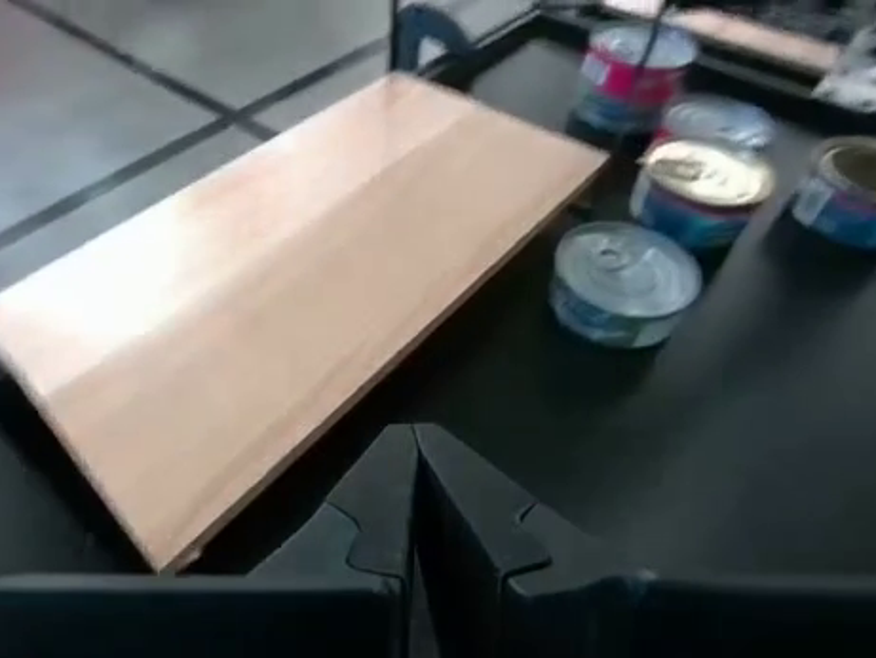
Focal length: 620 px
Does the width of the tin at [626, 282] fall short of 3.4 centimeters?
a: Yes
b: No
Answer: b: No
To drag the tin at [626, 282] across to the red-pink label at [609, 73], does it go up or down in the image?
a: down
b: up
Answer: b: up
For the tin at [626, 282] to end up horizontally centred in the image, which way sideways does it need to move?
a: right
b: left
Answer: b: left
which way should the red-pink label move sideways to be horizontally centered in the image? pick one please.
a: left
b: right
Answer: a: left
